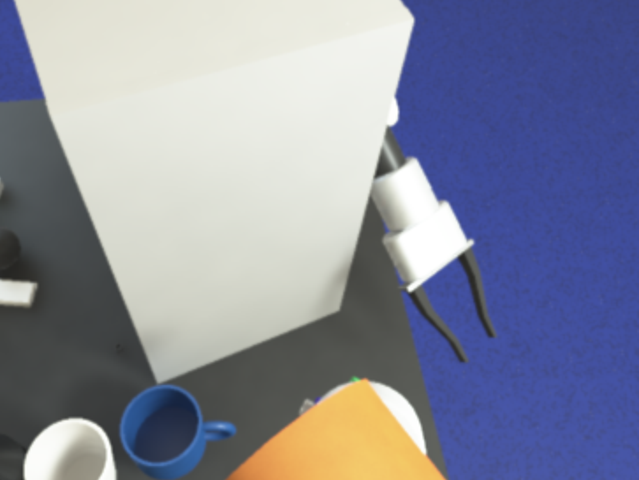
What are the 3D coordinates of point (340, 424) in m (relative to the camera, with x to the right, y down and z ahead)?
(0.010, 0.082, 0.321)

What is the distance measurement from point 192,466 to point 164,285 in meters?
0.28

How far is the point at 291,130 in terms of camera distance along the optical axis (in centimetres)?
54.0

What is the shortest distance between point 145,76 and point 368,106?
19.0 centimetres

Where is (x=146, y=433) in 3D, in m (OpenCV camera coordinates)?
(-0.205, 0.229, 0.869)

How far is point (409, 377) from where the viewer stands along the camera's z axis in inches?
36.53

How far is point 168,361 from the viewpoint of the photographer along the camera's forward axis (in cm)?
85.0

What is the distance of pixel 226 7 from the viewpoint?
1.556 ft

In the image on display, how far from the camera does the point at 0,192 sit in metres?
1.01

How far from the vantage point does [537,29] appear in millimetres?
2575

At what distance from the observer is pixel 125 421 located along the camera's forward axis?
2.632 ft

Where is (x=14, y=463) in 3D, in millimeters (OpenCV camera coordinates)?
(-304, 221, 736)

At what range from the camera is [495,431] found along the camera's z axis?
6.103 feet

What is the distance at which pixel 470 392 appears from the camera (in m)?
1.90
